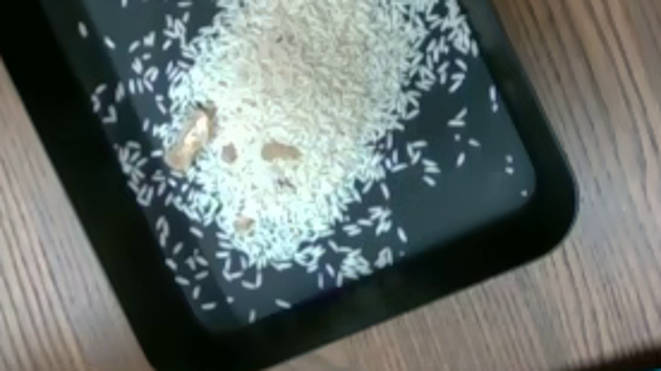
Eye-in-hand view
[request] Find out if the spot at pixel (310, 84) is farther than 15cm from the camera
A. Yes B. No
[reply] A
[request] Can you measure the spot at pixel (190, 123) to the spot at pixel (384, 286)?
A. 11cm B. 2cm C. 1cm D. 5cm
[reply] A
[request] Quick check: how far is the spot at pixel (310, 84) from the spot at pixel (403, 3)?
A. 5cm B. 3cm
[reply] A
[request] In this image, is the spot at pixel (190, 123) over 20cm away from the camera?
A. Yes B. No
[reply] A
